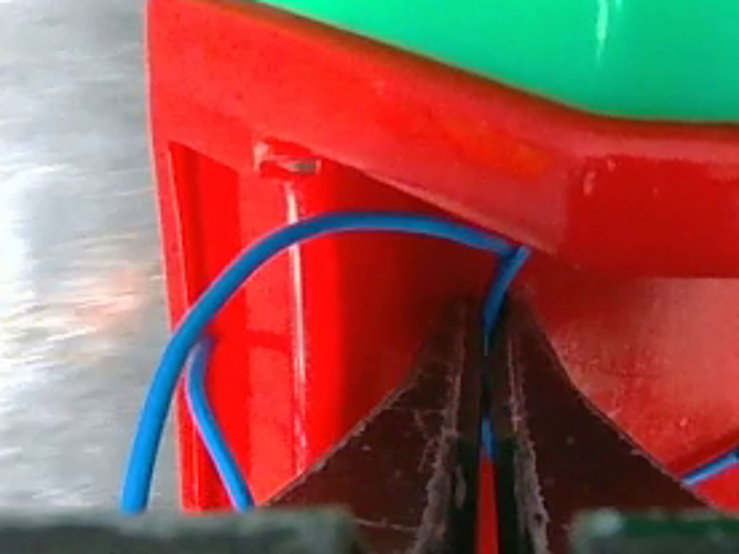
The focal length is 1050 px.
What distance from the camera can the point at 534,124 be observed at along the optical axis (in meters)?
0.076

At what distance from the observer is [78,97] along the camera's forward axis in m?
0.144

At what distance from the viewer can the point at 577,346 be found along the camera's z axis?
0.494 feet

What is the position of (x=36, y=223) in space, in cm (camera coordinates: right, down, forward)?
(-4.6, -0.8, 15.2)

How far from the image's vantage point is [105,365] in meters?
0.161

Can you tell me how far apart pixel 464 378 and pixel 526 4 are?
0.165 feet

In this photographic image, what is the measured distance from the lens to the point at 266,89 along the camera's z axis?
98mm

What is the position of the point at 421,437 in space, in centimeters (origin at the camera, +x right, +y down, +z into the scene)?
(0.5, 1.5, 9.8)

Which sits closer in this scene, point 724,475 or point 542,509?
point 542,509

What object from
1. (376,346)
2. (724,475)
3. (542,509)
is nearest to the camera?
(542,509)

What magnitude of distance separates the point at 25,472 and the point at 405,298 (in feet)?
0.234

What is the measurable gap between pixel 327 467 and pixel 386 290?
0.134 feet

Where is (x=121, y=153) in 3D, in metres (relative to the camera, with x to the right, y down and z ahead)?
(-0.033, -0.017, 0.147)

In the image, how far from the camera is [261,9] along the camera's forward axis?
0.323ft

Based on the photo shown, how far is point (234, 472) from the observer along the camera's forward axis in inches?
5.15

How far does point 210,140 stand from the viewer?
0.108 metres

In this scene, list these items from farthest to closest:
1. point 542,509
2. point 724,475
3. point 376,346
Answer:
point 724,475
point 376,346
point 542,509

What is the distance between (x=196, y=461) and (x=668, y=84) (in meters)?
0.085

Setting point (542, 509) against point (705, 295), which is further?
point (705, 295)

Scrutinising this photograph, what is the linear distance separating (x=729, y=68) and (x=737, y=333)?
87 millimetres

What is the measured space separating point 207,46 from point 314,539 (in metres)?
0.075

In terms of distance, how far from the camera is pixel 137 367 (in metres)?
0.161
